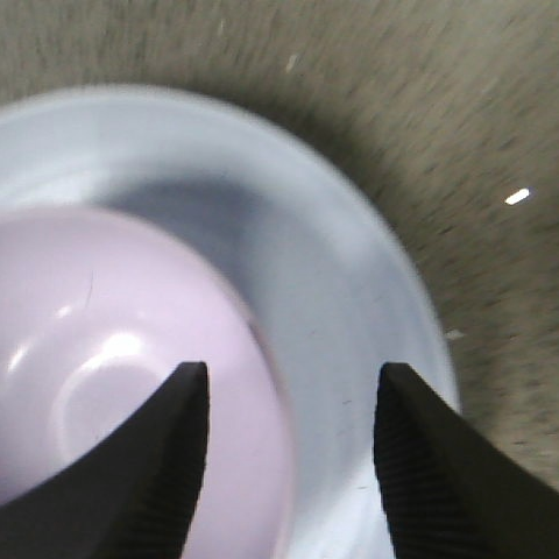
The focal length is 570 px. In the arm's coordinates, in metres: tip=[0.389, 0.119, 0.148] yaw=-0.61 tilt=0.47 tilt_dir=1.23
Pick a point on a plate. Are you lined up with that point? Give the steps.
Plate: pixel (331, 256)
Going straight down, the gripper lands at: (322, 368)
Error right in the image: about 0.003 m
Error up in the image: about 0.038 m
Image right, in the arm's axes = (cos(yaw), sin(yaw)) = (cos(-0.61), sin(-0.61)) = (0.820, -0.573)
Image up, in the arm's axes = (-sin(yaw), cos(yaw)) = (0.573, 0.820)
Move = error right * image right + error up * image up = 0.003 * (0.820, -0.573) + 0.038 * (0.573, 0.820) = (0.024, 0.029) m
Target = tip + move = (0.389, 0.119) + (0.024, 0.029) = (0.413, 0.148) m
Distance to move = sqrt(0.024^2 + 0.029^2) = 0.038 m
Lined up (within 0.02 m)? 0.038 >= 0.02, so no
